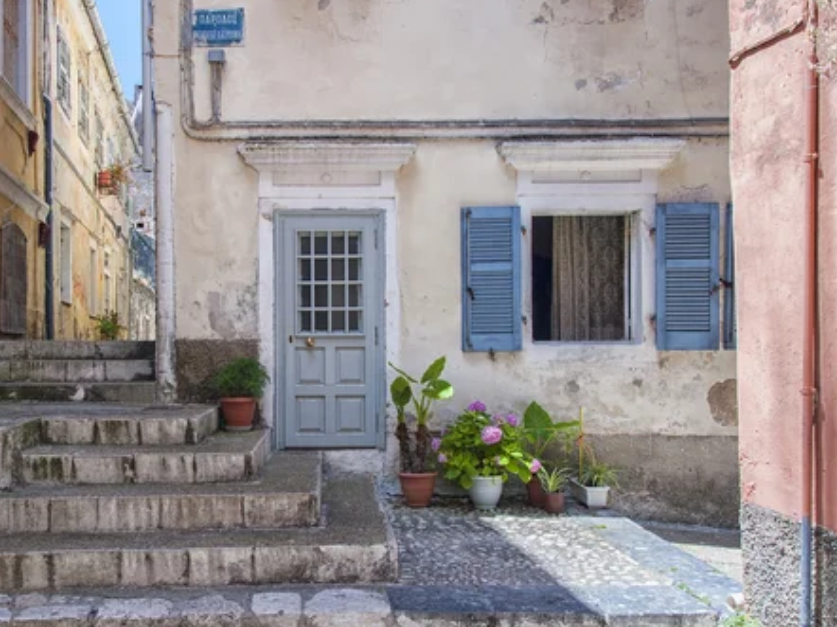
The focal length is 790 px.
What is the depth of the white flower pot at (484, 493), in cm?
663.7
